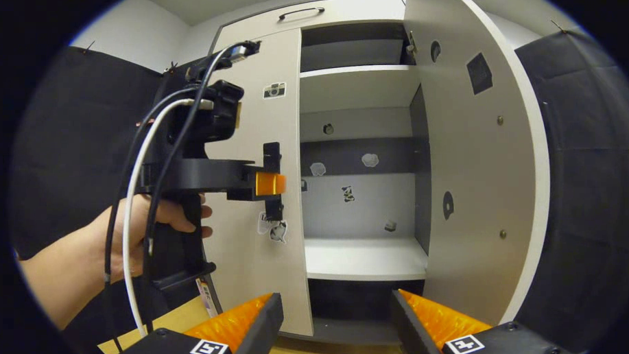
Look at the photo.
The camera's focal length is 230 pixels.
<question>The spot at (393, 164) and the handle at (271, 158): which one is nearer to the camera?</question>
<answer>The handle at (271, 158)</answer>
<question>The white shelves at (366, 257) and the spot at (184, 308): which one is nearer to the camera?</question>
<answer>The white shelves at (366, 257)</answer>
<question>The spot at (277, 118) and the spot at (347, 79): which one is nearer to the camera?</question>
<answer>The spot at (277, 118)</answer>
